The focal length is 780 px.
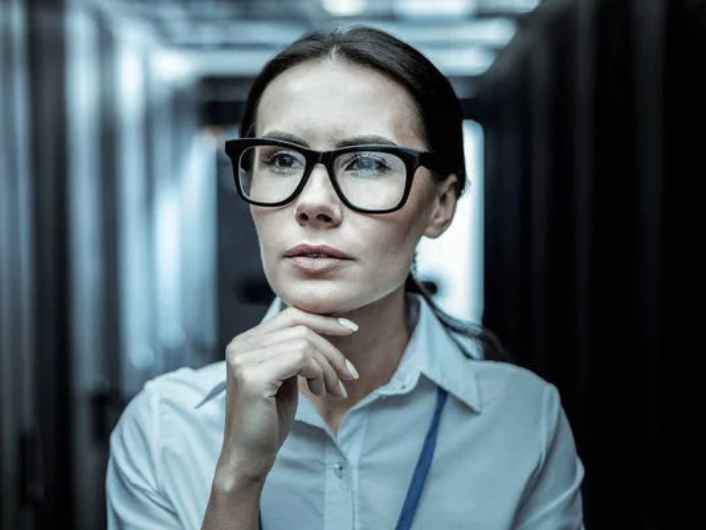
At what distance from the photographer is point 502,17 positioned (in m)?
2.60

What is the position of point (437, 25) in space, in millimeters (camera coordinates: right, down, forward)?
(291, -820, 2676)

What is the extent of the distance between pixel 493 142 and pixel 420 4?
73cm

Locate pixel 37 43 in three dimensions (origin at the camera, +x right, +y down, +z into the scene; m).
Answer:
(-0.78, -0.55, 1.92)

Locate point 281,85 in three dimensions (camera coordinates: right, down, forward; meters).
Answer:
(-0.09, -0.23, 0.98)

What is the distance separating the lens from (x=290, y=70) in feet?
3.24

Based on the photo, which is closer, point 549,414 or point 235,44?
point 549,414

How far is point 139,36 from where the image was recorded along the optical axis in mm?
2778

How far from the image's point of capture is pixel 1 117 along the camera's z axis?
5.41ft

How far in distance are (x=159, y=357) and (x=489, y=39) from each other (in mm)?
1767

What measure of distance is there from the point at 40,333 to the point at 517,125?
6.28 feet

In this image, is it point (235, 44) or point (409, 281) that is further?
point (235, 44)

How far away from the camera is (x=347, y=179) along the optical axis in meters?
0.93

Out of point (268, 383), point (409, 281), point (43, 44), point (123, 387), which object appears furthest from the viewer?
point (123, 387)

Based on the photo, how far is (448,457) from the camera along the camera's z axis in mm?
1060

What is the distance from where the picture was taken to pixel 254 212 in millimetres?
987

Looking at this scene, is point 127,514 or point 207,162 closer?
point 127,514

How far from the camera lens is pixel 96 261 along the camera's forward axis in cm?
235

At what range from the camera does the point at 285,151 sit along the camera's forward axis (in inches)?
37.4

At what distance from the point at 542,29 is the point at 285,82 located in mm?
1987

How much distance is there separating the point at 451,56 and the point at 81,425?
177 centimetres

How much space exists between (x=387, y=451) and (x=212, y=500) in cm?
26

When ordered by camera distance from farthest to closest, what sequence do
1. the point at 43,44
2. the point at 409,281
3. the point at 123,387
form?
the point at 123,387
the point at 43,44
the point at 409,281
